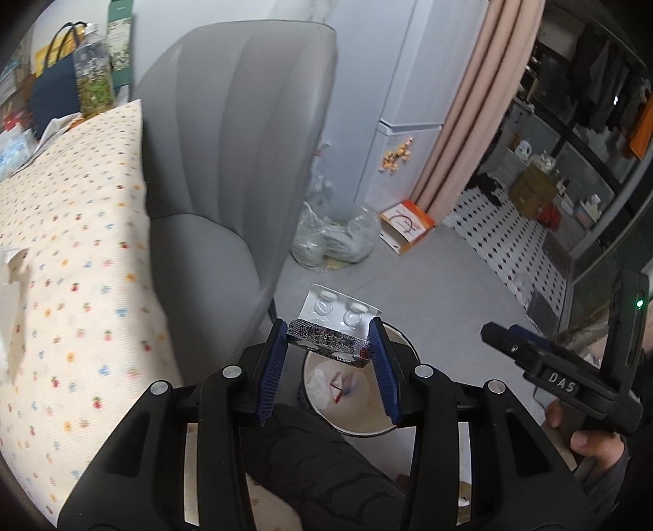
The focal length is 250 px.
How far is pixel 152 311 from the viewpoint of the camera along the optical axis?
0.150 meters

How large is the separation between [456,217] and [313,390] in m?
1.422

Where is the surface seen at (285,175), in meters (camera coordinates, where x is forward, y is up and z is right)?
(0.334, 0.120, -0.058)

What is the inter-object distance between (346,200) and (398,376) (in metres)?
1.050

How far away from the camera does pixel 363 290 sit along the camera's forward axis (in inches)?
40.96

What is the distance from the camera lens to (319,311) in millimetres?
125

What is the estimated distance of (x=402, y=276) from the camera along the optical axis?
111.8 centimetres

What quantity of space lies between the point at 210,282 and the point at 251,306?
10.2cm

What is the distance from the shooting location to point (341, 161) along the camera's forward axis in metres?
0.999

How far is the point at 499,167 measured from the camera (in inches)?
81.33

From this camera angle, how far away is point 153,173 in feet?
1.489

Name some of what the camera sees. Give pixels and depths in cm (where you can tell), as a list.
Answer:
- chair (228, 172): 45.6 cm
- bin (314, 402)
- blister pack (333, 333): 11.7 cm

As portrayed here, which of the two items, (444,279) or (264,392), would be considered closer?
(264,392)

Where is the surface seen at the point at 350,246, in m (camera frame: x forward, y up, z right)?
(0.939, 0.057, 0.090)

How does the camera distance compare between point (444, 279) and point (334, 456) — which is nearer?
point (334, 456)

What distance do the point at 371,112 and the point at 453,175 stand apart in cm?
55.5

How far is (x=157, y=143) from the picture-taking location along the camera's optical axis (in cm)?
41.3

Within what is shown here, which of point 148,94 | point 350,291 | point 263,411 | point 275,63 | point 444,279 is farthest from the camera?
point 444,279
